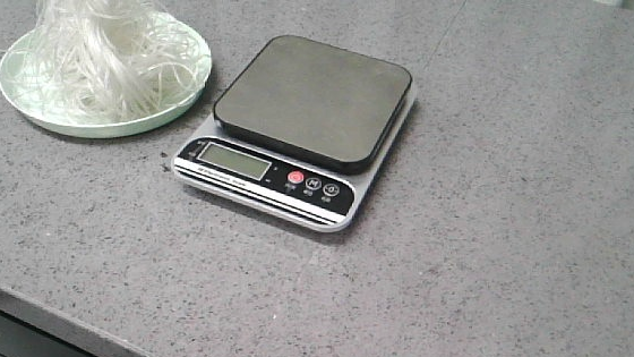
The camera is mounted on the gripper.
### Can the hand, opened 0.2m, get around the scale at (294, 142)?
Yes.

